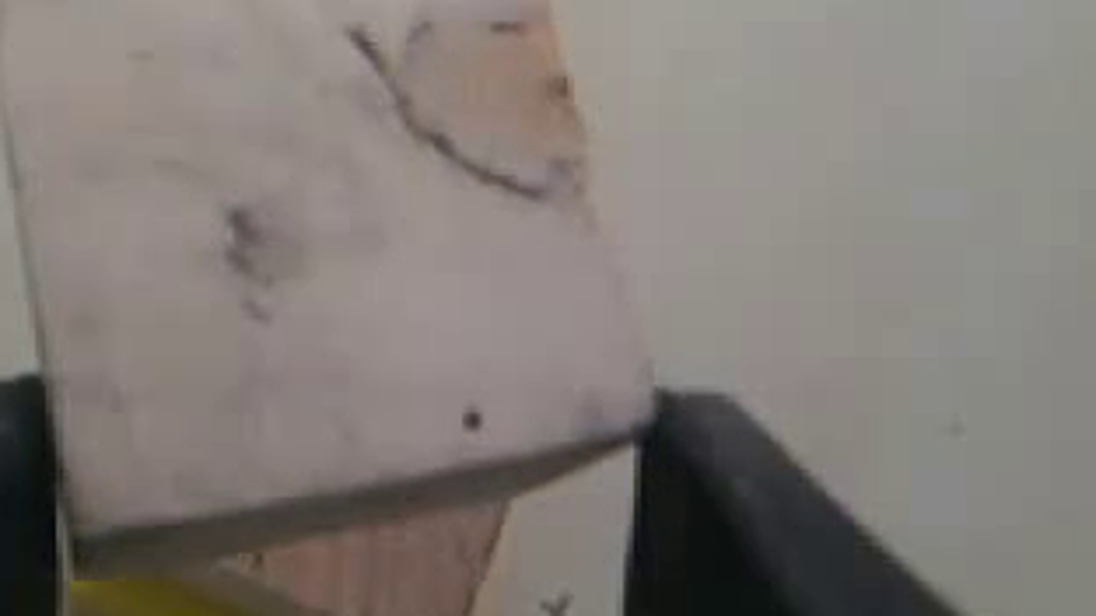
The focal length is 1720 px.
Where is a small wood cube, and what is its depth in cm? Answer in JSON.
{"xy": [330, 299], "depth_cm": 11.1}
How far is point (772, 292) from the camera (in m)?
0.422
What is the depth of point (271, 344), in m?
0.110
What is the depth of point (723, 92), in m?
0.440
